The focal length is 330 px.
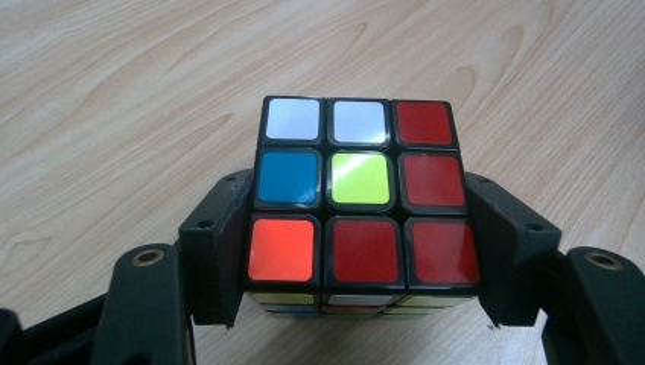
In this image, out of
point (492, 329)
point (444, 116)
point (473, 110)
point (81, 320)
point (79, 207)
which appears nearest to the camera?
point (81, 320)

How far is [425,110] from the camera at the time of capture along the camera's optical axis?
0.330 feet

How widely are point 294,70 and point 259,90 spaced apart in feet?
0.07

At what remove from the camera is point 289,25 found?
19.4cm

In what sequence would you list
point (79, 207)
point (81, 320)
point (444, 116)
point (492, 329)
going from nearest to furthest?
point (81, 320) < point (444, 116) < point (492, 329) < point (79, 207)

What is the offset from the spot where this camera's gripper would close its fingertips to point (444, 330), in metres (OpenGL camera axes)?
(0.035, -0.047, -0.008)

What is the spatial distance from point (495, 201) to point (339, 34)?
0.15 meters

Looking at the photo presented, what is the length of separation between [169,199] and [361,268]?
100mm

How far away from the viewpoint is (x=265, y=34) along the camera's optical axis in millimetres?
190

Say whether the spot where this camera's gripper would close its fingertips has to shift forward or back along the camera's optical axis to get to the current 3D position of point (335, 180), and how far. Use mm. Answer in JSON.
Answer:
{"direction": "back", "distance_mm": 23}

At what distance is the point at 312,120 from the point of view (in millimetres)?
99

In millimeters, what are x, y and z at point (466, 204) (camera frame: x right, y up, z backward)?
(38, -6, -87)

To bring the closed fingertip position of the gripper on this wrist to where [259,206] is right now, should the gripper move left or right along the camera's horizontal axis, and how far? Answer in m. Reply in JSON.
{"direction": "left", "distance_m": 0.026}

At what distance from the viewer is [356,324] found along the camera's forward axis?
122mm

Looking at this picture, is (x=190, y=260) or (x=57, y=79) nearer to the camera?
(x=190, y=260)

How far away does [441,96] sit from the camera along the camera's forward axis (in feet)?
0.56

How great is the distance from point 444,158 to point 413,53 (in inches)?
4.43

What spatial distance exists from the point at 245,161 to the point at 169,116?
48 mm

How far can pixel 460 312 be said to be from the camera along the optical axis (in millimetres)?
124

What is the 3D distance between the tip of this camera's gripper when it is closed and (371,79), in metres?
0.09

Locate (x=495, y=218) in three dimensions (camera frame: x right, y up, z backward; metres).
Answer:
(0.040, -0.008, -0.077)

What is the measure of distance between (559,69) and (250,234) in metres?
0.19

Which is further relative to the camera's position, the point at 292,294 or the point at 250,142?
the point at 250,142

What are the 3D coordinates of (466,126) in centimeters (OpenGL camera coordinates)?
(7.1, 2.8, -16.2)

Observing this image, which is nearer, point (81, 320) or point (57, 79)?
point (81, 320)

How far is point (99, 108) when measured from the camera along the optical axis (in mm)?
165

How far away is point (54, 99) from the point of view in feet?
0.55
